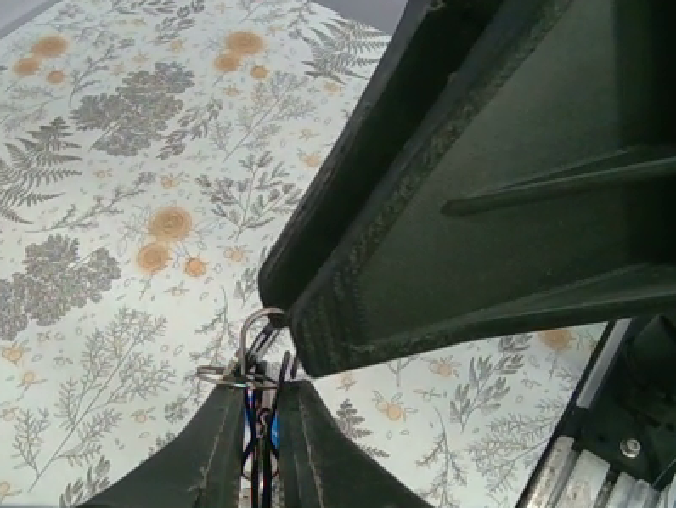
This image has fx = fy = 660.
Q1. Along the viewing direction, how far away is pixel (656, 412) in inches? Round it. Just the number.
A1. 20

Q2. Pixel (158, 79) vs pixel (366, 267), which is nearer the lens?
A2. pixel (366, 267)

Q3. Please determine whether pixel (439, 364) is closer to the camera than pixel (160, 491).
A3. no

